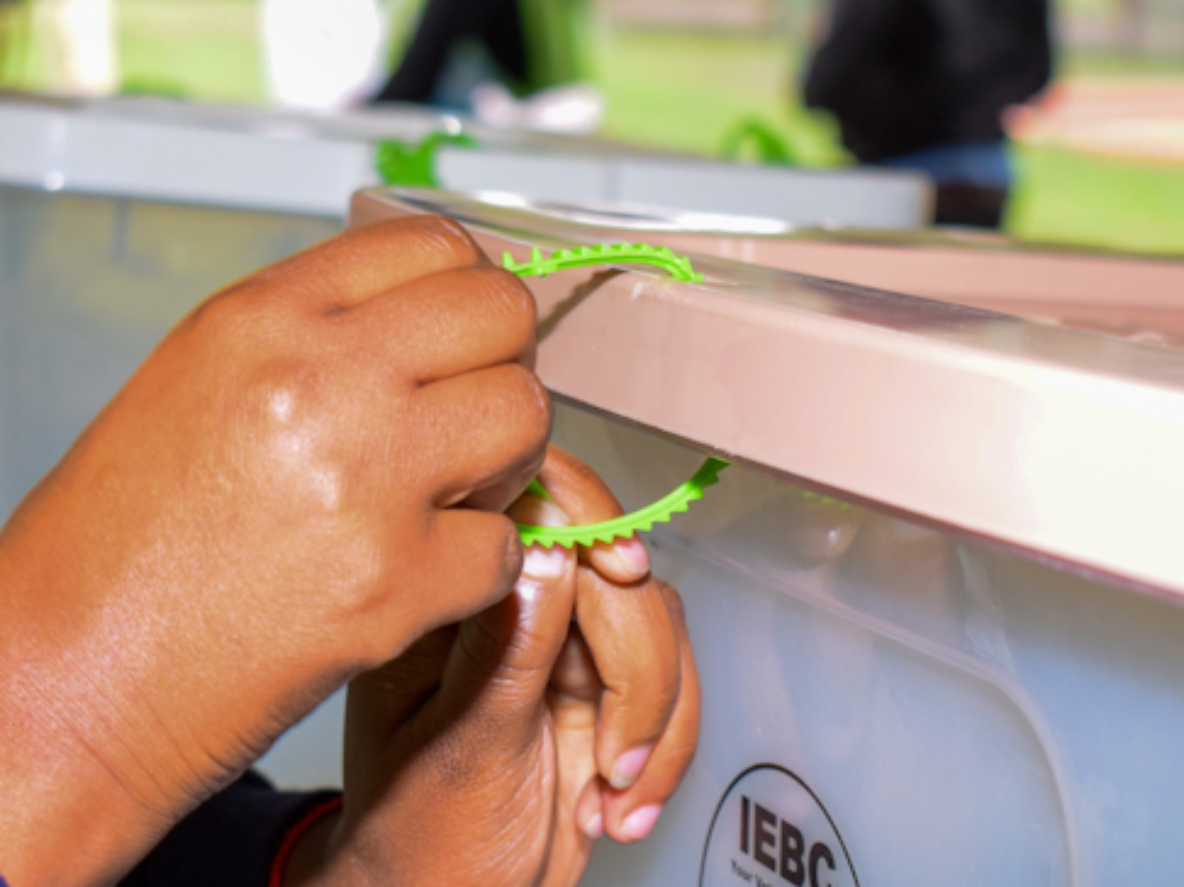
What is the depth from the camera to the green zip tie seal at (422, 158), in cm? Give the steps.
Edge pixels: (374, 145), (474, 144)
Actual size parallel to the image plane ~ 4.1 cm
Size in pixels = sqrt((474 - 374)**2 + (145 - 144)**2) = 100 px
Focal length ~ 1630 px
Depth = focal length * actual size / size in pixels = 1630 * 4.1 / 100 = 66.8 cm
